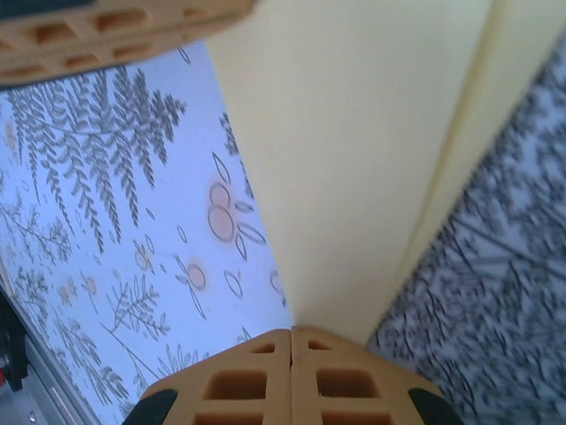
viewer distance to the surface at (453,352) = 2.7 in
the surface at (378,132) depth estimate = 2.7 in
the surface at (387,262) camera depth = 2.9 in
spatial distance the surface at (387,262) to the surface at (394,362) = 0.9 in
